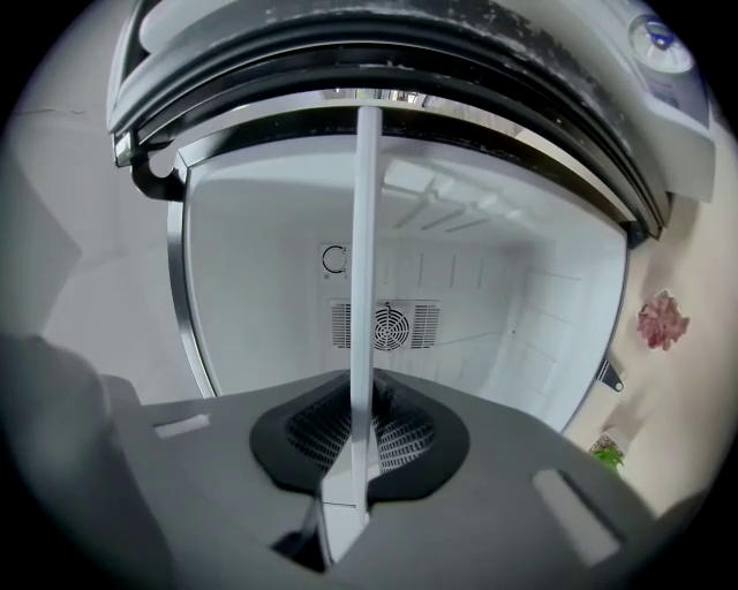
If you measured from the camera, how much farther would the spot at x=431, y=368 be than the shelf near x=364, y=277 in cm? Number only.
25.1

The spot at x=419, y=299 is how far from the camera in cm? Number only.
30.2

How far does the spot at x=323, y=258 lie from the point of view of this shot in cm? Number only.
29.5

Quick one: depth of the spot at x=514, y=278 in cm? Number only.
29.1

In this image, which is closer: the spot at x=403, y=388 or the spot at x=415, y=355?
spot at x=403, y=388

how far away is the spot at x=422, y=402 from the shelf near x=364, y=277
Report lengths in cm. Number only.
6.1

If I'm looking through this camera, how far away is the spot at x=422, y=402 in cm? Number only.
6.7

